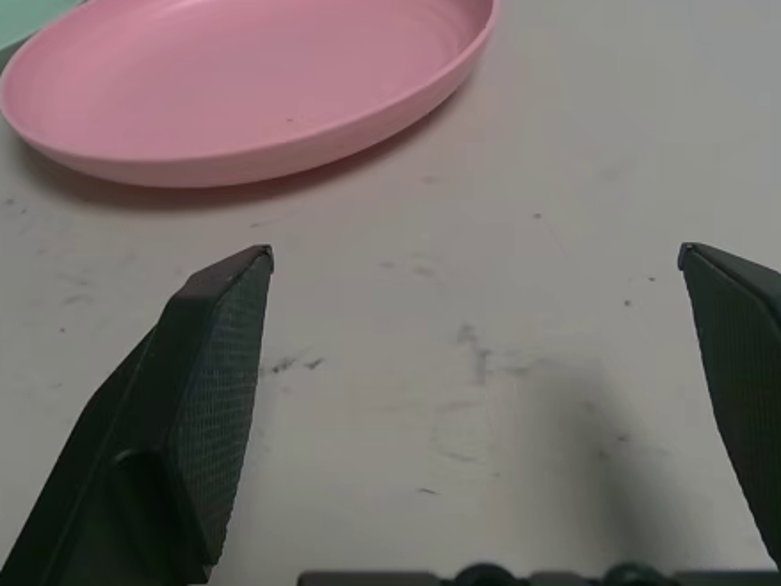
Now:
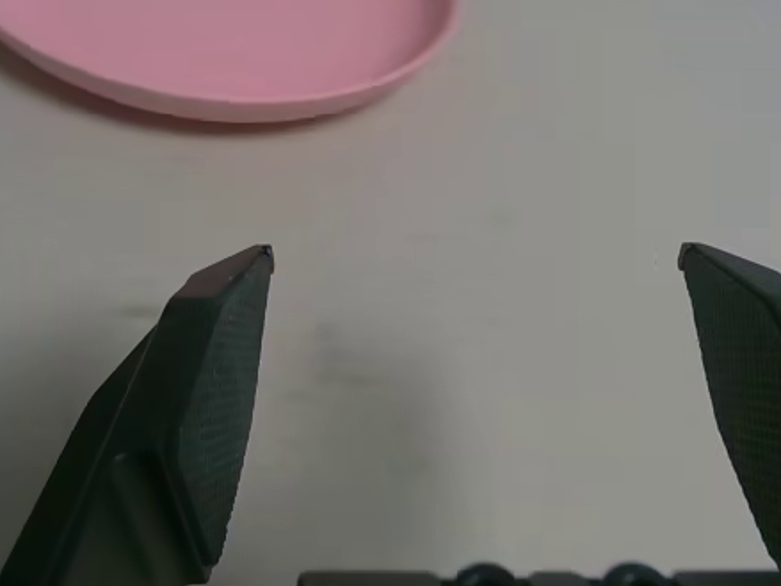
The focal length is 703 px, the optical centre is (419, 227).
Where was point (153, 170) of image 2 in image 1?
[239, 240]
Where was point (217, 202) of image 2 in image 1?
[308, 249]
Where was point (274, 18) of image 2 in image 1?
[324, 78]
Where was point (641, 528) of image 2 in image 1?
out of view
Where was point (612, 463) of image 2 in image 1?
out of view
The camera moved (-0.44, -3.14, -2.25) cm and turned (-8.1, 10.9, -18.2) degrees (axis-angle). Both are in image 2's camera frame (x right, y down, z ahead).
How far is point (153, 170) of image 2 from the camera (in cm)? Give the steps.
Same point in image 1: (239, 240)
Lens distortion: small
Without the rotation = (239, 240) rotated by (8.1, -10.9, 18.2) degrees = (108, 55)
Parallax in y = 55 - 170 = -115 px
Pixels from centre = 55 - 227 = -172 px
Depth = (focal length * move down - pixels from centre * move ahead) / parallax = (703 * (-3.14) - (-172) * (-2.25)) / (-115) = (-2207.42 - 387) / (-115) = -2594.42 / (-115) = 22.6 cm
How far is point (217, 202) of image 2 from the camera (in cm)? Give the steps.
Same point in image 1: (308, 249)
Lens distortion: small
Without the rotation = (308, 249) rotated by (8.1, -10.9, 18.2) degrees = (180, 89)
Parallax in y = 89 - 202 = -113 px
Pixels from centre = 89 - 227 = -138 px
Depth = (focal length * move down - pixels from centre * move ahead) / parallax = (703 * (-3.14) - (-138) * (-2.25)) / (-113) = (-2207.42 - 310.5) / (-113) = -2517.92 / (-113) = 22.3 cm
